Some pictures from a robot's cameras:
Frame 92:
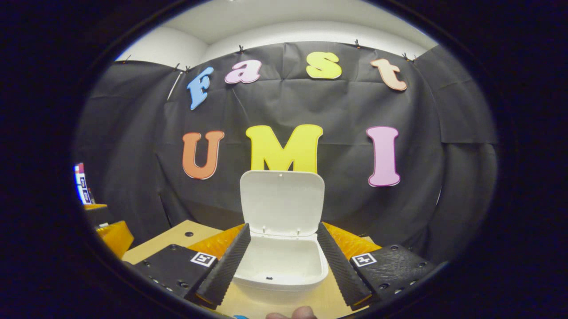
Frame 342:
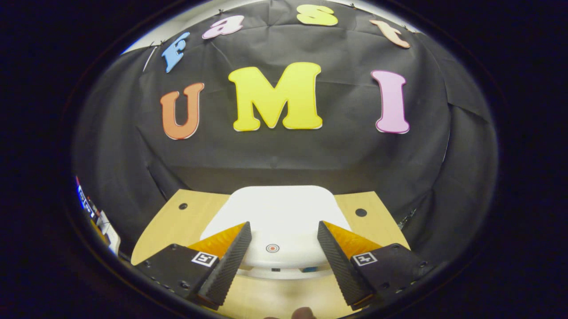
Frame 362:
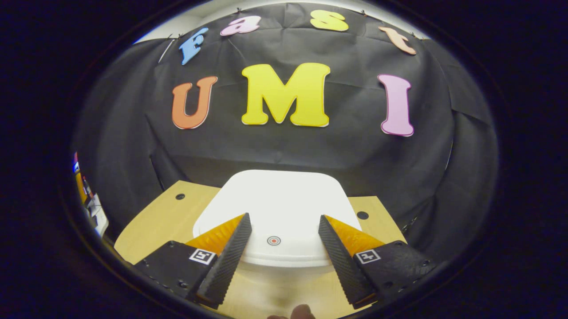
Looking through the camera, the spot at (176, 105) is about 53cm away.
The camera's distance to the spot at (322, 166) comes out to 55cm.
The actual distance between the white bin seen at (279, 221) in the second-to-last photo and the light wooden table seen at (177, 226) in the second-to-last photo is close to 55cm.
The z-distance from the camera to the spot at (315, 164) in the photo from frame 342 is 55cm.
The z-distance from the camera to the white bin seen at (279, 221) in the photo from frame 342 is 19cm.
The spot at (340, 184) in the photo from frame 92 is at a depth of 57cm.
